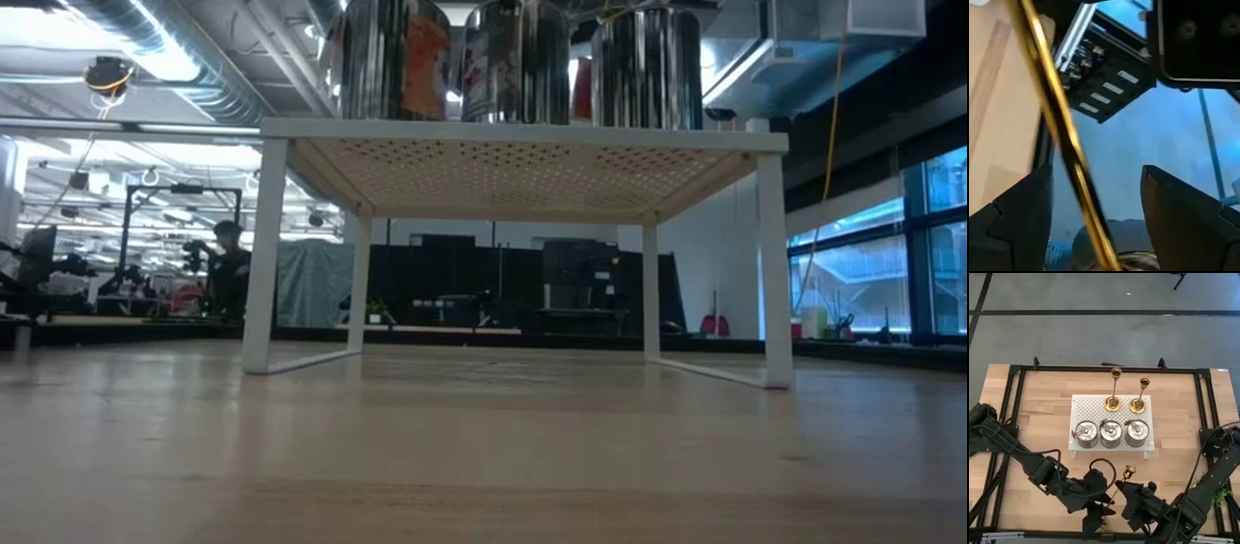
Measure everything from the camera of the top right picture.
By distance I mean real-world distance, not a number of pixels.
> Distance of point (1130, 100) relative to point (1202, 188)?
156.2 centimetres
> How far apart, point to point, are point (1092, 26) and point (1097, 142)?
112.5 centimetres
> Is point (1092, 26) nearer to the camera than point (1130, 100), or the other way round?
point (1092, 26)
